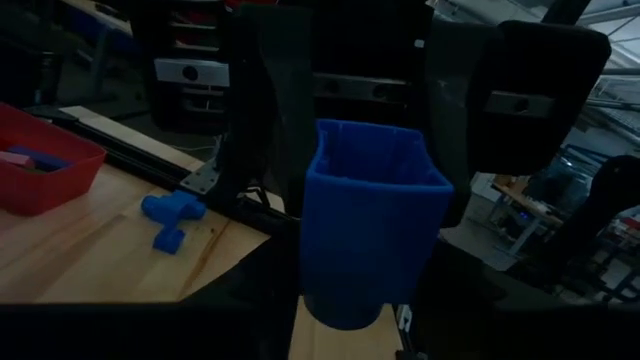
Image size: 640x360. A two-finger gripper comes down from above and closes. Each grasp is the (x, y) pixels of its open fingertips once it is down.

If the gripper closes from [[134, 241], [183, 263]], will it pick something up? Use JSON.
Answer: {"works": false, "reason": "misses"}

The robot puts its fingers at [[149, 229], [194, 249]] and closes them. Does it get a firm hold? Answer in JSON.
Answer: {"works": true}

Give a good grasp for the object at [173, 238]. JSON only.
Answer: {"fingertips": [[149, 235], [187, 250]]}

